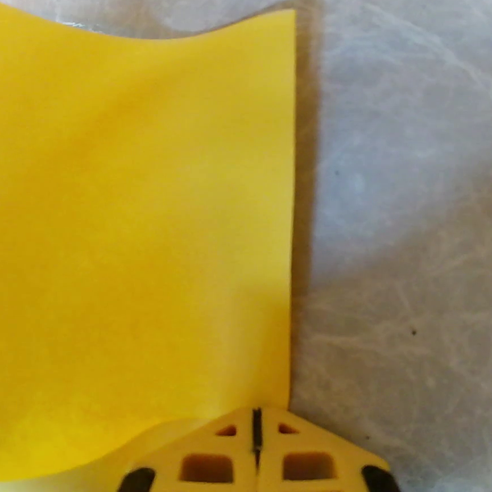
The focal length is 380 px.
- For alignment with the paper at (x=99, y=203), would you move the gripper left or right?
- Left
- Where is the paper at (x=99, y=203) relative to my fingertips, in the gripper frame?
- 41 mm to the left; 47 mm up; 26 mm forward
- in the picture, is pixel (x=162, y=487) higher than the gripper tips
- No
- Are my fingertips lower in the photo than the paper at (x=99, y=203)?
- Yes
